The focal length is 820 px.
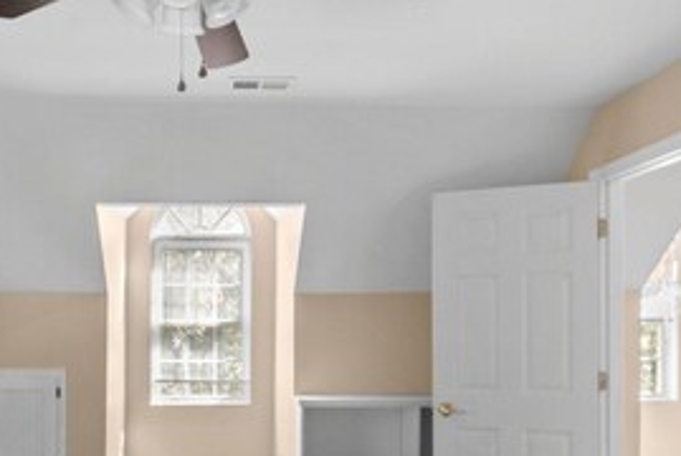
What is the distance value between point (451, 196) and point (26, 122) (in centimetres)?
221

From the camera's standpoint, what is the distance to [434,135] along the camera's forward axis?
14.7 ft

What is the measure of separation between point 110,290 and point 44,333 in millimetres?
480

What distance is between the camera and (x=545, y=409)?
419 centimetres

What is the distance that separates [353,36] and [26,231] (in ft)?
7.49

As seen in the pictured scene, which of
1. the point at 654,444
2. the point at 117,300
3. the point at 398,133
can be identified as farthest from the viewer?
the point at 654,444

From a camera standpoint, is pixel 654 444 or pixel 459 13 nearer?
pixel 459 13

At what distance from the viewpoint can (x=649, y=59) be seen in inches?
147

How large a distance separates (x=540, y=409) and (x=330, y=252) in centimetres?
145

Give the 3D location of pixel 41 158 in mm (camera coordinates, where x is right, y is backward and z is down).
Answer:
(-1556, -4187, -362)

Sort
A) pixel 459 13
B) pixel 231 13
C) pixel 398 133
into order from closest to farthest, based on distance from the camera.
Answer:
pixel 231 13 < pixel 459 13 < pixel 398 133

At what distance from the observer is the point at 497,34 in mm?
3383

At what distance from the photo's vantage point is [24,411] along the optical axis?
4627 mm

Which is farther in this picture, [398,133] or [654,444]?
[654,444]

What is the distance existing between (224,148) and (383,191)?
0.92 meters

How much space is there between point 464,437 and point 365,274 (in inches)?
45.1

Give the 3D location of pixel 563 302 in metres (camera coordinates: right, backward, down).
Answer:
(1.07, -4.21, 0.38)

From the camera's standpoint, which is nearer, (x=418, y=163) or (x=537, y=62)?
(x=537, y=62)

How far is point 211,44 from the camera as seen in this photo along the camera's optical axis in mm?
2427

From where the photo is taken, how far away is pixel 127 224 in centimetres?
601

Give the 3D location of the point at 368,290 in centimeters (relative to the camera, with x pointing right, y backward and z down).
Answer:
(15, -503, 39)

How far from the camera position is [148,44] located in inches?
129

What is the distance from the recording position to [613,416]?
13.5ft
